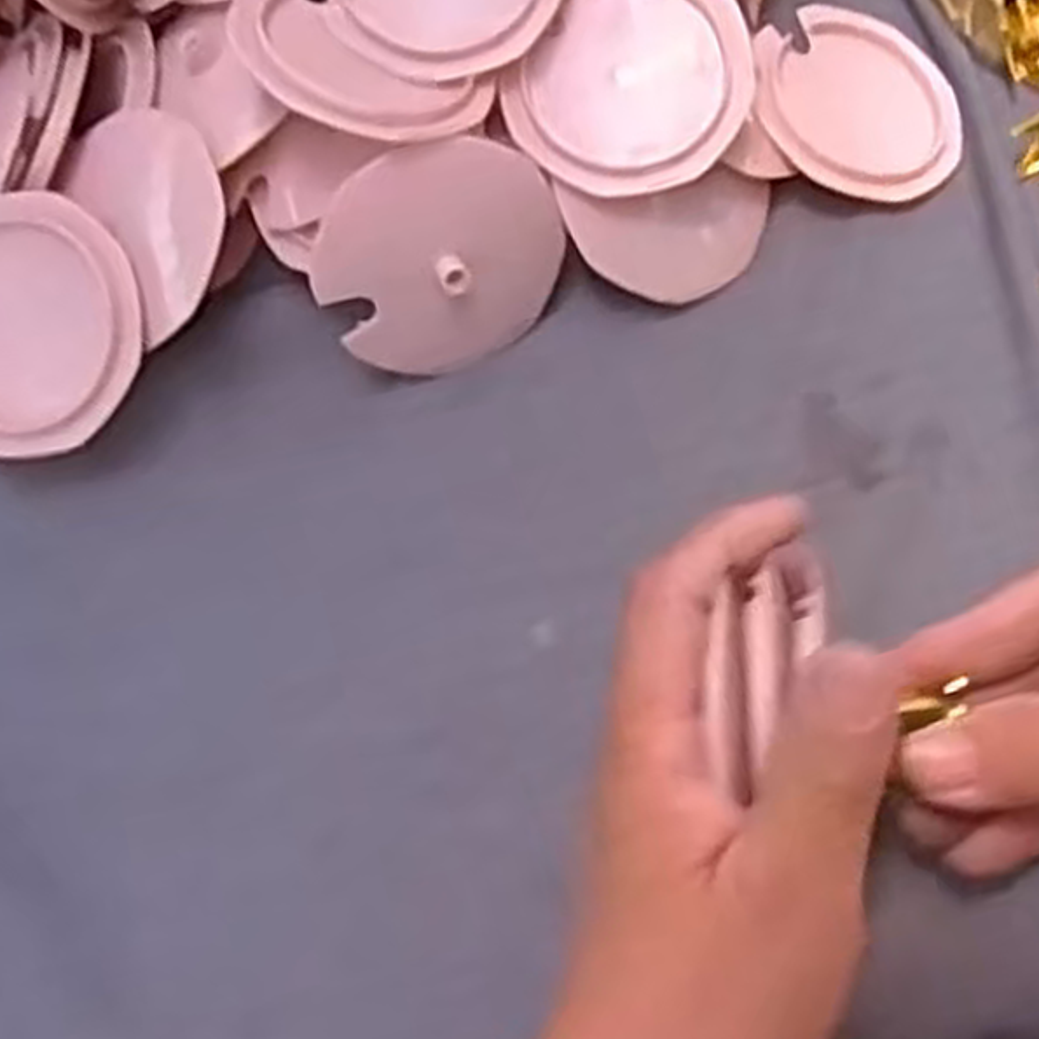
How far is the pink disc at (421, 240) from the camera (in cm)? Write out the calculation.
Edge pixels: (308, 256), (565, 254)
Physical span: about 7.7 cm
Span in the image = sqrt((565 - 308)^2 + (256 - 254)^2) = 257 px
Focal length: about 1370 px
Distance = focal length * physical span / span in the image = 1370 * 7.7 / 257 = 41.0 cm
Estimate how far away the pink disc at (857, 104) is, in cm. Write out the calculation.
Edge pixels: (756, 106), (959, 108)
Physical span: about 6.9 cm
Span in the image = sqrt((959 - 756)^2 + (108 - 106)^2) = 203 px
Distance = focal length * physical span / span in the image = 1370 * 6.9 / 203 = 46.6 cm
